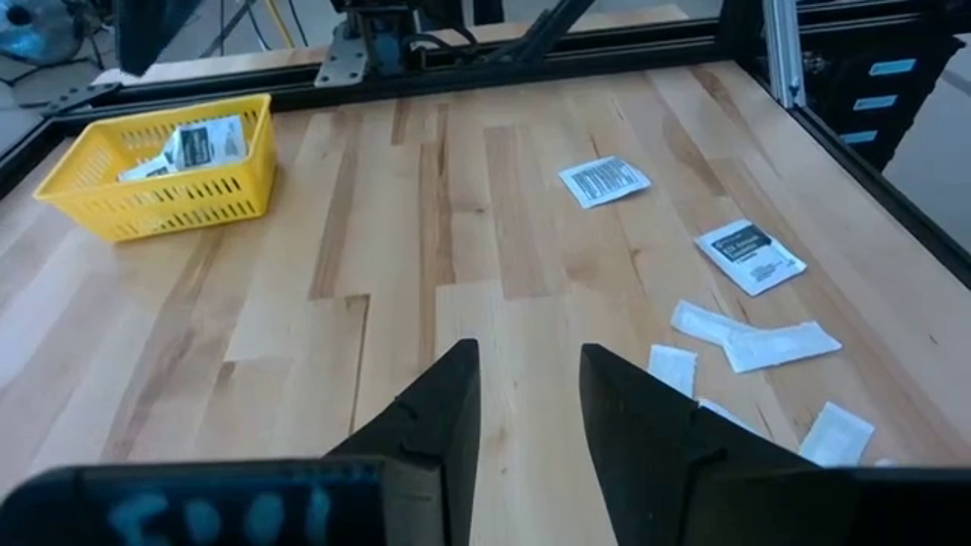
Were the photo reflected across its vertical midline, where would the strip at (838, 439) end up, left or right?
Left.
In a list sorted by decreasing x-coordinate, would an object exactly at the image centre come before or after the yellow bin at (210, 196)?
Before.
